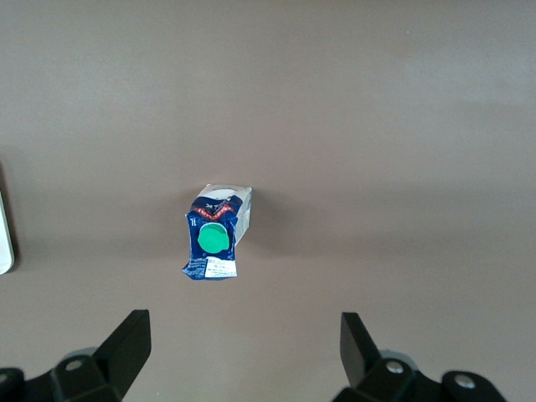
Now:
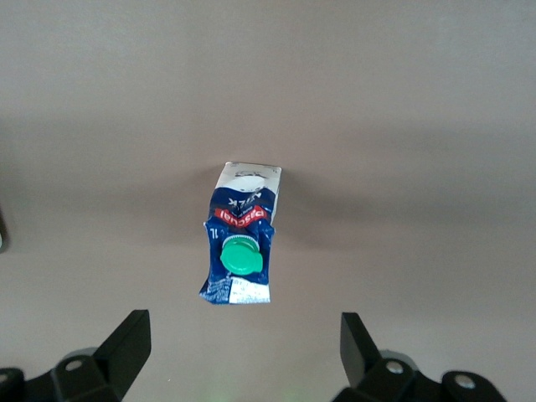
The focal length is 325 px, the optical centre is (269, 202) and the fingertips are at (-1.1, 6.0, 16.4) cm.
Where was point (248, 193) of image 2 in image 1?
[221, 200]
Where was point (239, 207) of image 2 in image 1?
[214, 208]
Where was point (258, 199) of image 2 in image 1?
[227, 201]
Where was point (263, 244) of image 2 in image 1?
[229, 230]
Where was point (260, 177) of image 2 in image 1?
[231, 189]
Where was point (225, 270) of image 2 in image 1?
[202, 251]
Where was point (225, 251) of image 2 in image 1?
[201, 234]
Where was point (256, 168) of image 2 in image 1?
[230, 186]
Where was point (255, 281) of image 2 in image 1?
[224, 259]
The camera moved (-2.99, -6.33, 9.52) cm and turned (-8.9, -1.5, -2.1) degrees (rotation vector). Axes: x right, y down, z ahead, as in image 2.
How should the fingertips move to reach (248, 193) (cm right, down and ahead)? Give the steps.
Match in image 1: (221, 200)
Lens distortion: small
Without the rotation = (221, 200) rotated by (8.9, 1.5, 2.1) degrees = (230, 148)
Shift in y = 148 − 193 = -45 px
Pixels from centre = 148 − 202 = -54 px
Depth = (focal length × move down − pixels from centre × move ahead) ÷ shift = (325 × (-6.33) − (-54) × 9.52) ÷ (-45) = (-2057.25 − (-514.08)) ÷ (-45) = -1543.17 ÷ (-45) = 34.3 cm
Right of the camera = (x − centre x) × depth ÷ focal length = (248 − 269) × 34.3 ÷ 325 = -2.2 cm
Down from the camera = (y − centre y) × depth ÷ focal length = (193 − 202) × 34.3 ÷ 325 = -0.9 cm
Offset = (right, down, depth) − fingertips = (-2.2, -0.9, 34.3) − (-1.1, 6.0, 16.4) = (-1.1, -6.9, 17.9) cm
Would the fingertips close on that exact spot? no
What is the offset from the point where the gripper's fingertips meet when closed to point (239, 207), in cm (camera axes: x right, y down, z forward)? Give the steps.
Match in image 1: (214, 208)
Lens distortion: small
Without the rotation = (214, 208) rotated by (8.9, 1.5, 2.1) degrees = (223, 155)
Shift in y = 155 − 207 = -52 px
Pixels from centre = 155 − 202 = -47 px
Depth = (focal length × move down − pixels from centre × move ahead) ÷ shift = (325 × (-6.33) − (-47) × 9.52) ÷ (-52) = (-2057.25 − (-447.44)) ÷ (-52) = -1609.81 ÷ (-52) = 31.0 cm
Right of the camera = (x − centre x) × depth ÷ focal length = (239 − 269) × 31.0 ÷ 325 = -2.9 cm
Down from the camera = (y − centre y) × depth ÷ focal length = (207 − 202) × 31.0 ÷ 325 = 0.5 cm
Offset = (right, down, depth) − fingertips = (-2.9, 0.5, 31.0) − (-1.1, 6.0, 16.4) = (-1.8, -5.5, 14.6) cm
Would the fingertips close on that exact spot? no
